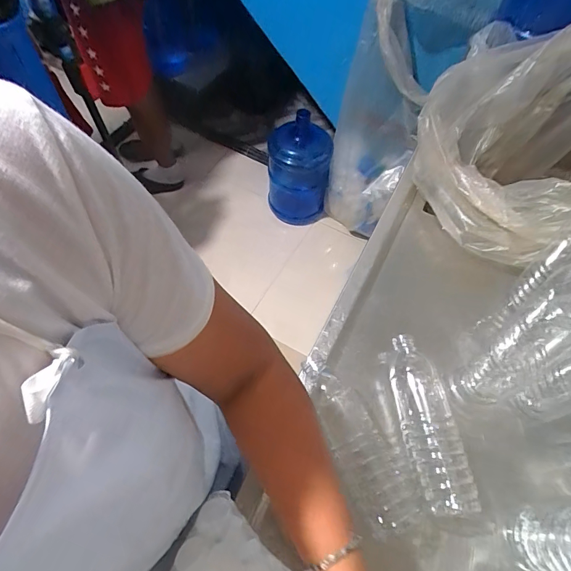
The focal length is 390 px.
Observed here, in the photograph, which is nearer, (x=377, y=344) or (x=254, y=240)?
(x=377, y=344)

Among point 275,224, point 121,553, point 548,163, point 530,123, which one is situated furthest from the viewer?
point 275,224

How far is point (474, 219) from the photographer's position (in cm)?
62.5

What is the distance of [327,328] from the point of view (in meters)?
0.556

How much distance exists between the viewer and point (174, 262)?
0.244 metres

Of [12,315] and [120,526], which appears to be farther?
[120,526]

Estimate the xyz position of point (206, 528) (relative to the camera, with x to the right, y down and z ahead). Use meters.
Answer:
(-0.078, 0.241, 0.384)

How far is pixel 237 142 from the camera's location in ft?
7.144

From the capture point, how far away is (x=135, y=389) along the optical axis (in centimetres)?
24.1

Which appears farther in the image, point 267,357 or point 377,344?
point 377,344

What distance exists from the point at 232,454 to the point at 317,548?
1.106ft

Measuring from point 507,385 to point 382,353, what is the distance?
0.163 m

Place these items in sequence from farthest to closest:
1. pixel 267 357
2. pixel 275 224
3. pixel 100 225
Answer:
pixel 275 224 → pixel 267 357 → pixel 100 225

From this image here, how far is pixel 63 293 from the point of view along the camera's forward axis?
18.8cm

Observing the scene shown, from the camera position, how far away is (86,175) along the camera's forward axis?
0.625ft

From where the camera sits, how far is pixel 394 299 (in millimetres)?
617

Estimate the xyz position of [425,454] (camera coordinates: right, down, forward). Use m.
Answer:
(0.165, 0.199, 0.455)

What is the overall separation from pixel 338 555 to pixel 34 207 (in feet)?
1.016

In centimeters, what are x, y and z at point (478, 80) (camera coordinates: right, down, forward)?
(32.4, -34.3, 64.9)

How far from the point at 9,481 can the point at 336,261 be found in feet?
6.140

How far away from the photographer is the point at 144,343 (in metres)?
0.244

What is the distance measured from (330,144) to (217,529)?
1.487 metres

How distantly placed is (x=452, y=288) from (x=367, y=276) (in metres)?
0.136
